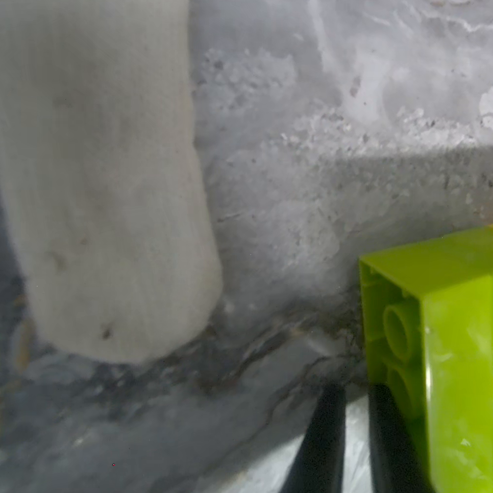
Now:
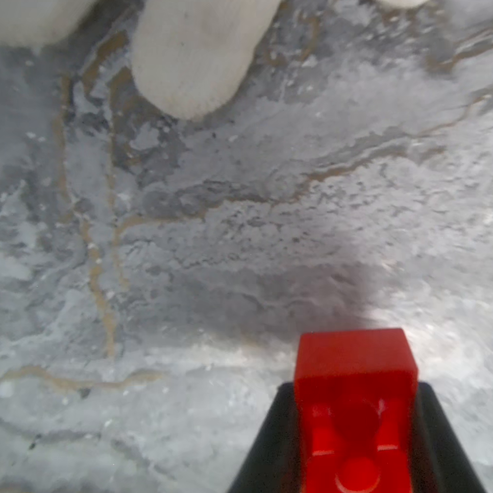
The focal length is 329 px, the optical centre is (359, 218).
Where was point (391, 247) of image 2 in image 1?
out of view
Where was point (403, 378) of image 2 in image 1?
moved
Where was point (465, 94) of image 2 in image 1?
[265, 398]
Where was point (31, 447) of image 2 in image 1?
out of view
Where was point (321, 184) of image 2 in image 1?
out of view
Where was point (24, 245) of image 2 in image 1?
out of view
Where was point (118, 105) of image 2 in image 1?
out of view
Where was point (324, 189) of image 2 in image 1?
out of view
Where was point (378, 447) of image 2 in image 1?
out of view
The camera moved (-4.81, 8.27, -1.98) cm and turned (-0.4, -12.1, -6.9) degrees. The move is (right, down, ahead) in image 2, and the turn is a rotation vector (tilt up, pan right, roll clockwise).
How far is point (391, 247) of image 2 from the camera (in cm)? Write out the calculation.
Same point in image 1: out of view, so can't triangulate
Depth ≈ 11.8 cm
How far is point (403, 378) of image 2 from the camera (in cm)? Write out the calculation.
Same point in image 1: it moved, so can't triangulate
Depth ≈ 7.9 cm
